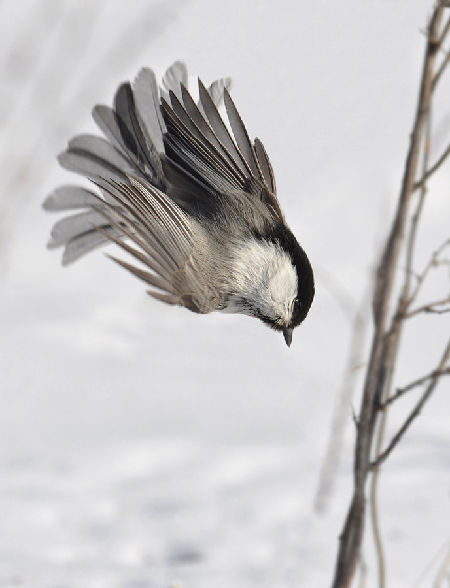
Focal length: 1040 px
Question: please estimate depth for the point at (291, 313)
(Unit: centimetres) Write numbers in words.
Answer: thirty-seven centimetres

Question: What distance is the chickadee at (185, 202) from the camera at? (Unit: centimetres) Write numbers in words.
Answer: thirty-seven centimetres

Question: Is the point at (95, 151) located more distant from the camera compared to the point at (184, 298)?
Answer: yes

Question: The point at (200, 154): less than 30 centimetres from camera?
Answer: no

